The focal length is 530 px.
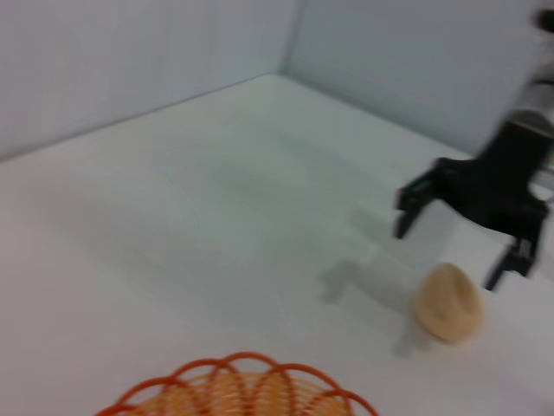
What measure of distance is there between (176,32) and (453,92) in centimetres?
50.2

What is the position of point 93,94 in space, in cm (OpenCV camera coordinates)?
(-19.3, -12.6, 57.7)

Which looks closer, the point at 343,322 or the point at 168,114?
the point at 343,322

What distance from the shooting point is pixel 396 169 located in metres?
0.76

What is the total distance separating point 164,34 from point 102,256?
32.6 cm

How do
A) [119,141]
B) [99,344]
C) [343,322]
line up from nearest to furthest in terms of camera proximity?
[99,344], [343,322], [119,141]

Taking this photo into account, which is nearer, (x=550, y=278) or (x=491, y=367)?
(x=491, y=367)

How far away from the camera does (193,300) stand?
409 millimetres

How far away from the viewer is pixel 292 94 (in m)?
0.88

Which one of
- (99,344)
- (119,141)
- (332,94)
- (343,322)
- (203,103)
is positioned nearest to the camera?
(99,344)

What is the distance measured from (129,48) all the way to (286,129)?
0.25 metres

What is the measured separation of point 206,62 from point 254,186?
25.4cm

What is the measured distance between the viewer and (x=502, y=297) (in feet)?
1.81

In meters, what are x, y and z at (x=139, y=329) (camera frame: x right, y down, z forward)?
(-0.092, 0.084, 0.372)

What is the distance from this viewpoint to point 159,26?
2.042ft

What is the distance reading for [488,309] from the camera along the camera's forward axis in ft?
1.72

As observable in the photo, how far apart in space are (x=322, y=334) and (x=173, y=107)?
40.2cm

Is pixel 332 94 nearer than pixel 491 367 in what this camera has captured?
No

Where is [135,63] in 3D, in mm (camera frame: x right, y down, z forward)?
(-157, -170, 615)

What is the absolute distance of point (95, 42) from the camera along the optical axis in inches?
21.43

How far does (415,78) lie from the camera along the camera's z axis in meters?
0.93

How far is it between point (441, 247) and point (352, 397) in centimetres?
27.9

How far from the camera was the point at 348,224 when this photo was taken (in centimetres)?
57.9
